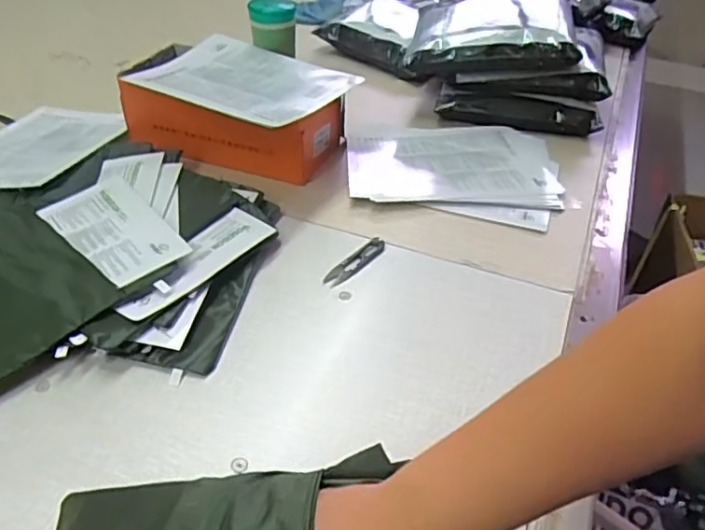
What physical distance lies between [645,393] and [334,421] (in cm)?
31.7

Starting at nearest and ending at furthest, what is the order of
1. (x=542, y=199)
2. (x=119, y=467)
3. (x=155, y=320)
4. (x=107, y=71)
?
(x=119, y=467), (x=155, y=320), (x=542, y=199), (x=107, y=71)

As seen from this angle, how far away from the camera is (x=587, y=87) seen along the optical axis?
42.06 inches

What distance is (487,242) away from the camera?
799 mm

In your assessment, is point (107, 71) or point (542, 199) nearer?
point (542, 199)

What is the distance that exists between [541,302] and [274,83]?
48.8 centimetres

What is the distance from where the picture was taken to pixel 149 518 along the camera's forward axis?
401 millimetres

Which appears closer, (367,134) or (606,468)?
(606,468)

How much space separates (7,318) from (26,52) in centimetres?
82.9

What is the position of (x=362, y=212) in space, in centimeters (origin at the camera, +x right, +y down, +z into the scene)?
(1.4, -7.3, 82.5)

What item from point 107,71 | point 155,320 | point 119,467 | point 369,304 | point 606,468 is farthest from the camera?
point 107,71

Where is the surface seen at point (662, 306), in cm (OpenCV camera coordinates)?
(16.8, 2.2, 32.3)

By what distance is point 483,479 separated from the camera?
1.077ft

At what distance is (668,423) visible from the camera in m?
0.312

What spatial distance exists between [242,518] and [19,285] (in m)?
0.421

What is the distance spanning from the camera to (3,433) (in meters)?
0.540

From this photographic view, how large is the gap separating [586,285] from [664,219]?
4.480ft

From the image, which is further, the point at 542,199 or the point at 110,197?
the point at 542,199

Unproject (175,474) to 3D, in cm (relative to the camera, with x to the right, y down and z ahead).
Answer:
(-15.3, 18.1, 51.7)

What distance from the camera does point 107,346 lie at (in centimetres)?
59.4

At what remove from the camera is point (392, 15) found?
1.397 meters

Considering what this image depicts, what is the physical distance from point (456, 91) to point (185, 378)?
2.381ft

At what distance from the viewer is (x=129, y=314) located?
24.30 inches
